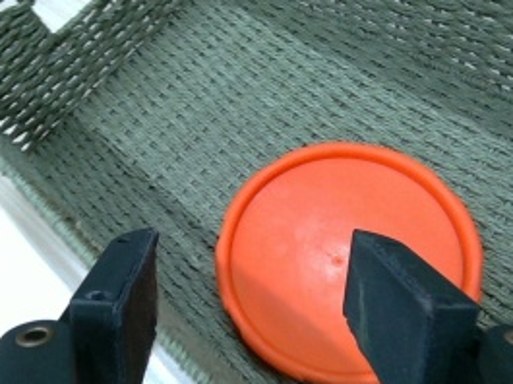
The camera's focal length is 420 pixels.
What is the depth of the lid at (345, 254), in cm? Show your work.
Real size ~ 15.0 cm
Endpoints: (246, 343), (436, 175)
Size in the image = sqrt((436 - 246)**2 + (343 - 175)**2) = 254 px
Depth = focal length * real size / size in the image = 420 * 15.0 / 254 = 24.8 cm
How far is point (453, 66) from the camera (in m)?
0.289
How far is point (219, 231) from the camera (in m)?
0.297
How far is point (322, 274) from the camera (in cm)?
25.5
